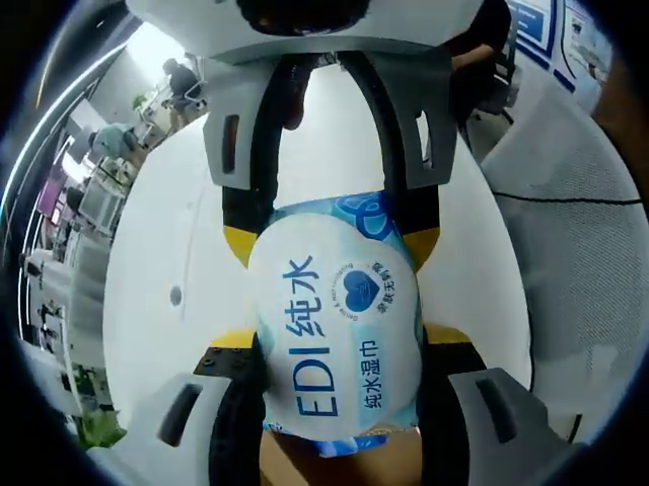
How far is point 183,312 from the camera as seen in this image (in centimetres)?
31.8

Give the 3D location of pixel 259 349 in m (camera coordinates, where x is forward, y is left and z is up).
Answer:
(0.085, 0.035, -0.054)

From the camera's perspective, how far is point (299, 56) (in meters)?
0.06

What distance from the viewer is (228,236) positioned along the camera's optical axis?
106 millimetres

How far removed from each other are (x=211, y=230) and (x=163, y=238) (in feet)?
0.62

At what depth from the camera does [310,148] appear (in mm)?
394

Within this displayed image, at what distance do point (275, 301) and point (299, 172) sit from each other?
12.60 inches

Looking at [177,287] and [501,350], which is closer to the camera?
[501,350]

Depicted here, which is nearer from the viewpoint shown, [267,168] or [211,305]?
[267,168]

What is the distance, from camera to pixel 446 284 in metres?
0.24

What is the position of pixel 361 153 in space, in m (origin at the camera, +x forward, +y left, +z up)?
(0.359, -0.049, 0.143)

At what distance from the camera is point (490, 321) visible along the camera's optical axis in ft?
0.68

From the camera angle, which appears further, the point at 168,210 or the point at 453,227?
the point at 168,210

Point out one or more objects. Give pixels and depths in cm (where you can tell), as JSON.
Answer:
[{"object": "person", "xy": [487, 51]}, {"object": "soft white-and-blue wet-wipe pack", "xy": [335, 324], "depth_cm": 8.2}, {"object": "table", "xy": [172, 233], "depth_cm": 40.9}, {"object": "white mesh chair", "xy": [578, 253]}]

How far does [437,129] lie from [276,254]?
0.09m

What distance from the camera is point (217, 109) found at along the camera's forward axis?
6.8 centimetres

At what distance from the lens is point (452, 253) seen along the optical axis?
10.12 inches

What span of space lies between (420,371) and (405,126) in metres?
0.10
